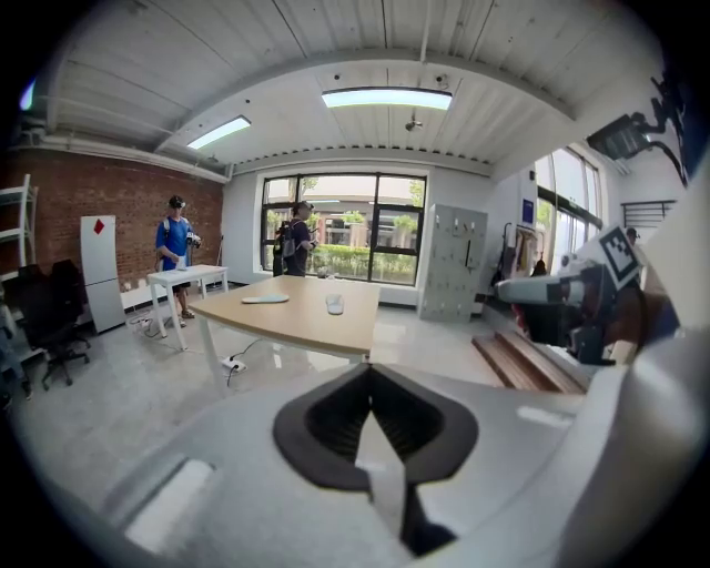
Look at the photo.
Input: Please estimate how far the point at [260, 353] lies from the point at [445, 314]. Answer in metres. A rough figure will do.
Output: About 2.6 metres apart.
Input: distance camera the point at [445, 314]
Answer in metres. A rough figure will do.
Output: It's roughly 2.5 metres from the lens.
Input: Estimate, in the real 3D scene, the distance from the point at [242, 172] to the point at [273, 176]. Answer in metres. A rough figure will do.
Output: It's about 0.7 metres.
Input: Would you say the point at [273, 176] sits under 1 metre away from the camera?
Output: No.
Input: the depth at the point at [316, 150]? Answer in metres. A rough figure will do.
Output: It's about 2.5 metres away.
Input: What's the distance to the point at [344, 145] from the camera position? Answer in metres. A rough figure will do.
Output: Approximately 2.4 metres.
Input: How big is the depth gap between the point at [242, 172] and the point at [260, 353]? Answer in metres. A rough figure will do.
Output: 1.3 metres behind.
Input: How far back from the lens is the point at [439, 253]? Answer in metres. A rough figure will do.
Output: It's roughly 2.3 metres from the lens.
